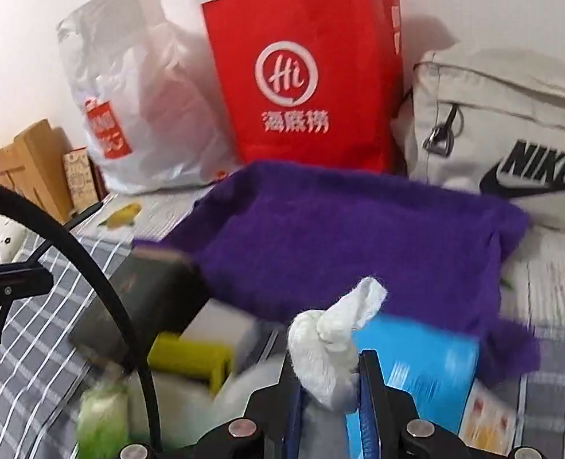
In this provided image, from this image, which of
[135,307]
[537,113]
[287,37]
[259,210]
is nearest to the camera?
[135,307]

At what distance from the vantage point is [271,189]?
0.479m

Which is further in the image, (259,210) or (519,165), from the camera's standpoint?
(259,210)

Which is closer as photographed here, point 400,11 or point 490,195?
point 490,195

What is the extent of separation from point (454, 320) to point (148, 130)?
44.4 centimetres

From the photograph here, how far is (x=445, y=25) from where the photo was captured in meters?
0.403

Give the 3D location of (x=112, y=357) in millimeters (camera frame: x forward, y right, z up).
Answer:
(238, -135, -93)

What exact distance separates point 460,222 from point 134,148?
1.462 ft

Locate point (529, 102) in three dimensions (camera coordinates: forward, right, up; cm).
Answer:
(30.0, 26.1, 14.9)

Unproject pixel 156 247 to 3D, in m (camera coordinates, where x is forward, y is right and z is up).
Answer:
(0.336, -0.126, -0.015)

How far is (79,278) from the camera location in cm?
41.5

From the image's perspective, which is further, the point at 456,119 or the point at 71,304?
the point at 71,304

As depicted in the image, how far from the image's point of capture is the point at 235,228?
0.427 m

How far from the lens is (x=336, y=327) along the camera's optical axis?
0.107 metres

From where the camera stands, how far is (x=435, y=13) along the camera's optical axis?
399mm

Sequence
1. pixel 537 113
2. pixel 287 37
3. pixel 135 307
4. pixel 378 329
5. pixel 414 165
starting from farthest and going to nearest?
1. pixel 414 165
2. pixel 287 37
3. pixel 537 113
4. pixel 135 307
5. pixel 378 329

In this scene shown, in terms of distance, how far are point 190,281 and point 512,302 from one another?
29.8 cm

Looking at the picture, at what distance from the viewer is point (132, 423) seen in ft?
0.724

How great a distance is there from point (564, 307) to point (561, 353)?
0.221 ft

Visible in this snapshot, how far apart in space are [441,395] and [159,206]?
18.60 inches

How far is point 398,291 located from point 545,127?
0.808ft

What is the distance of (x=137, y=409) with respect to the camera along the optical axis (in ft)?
0.723

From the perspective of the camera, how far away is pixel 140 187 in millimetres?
547
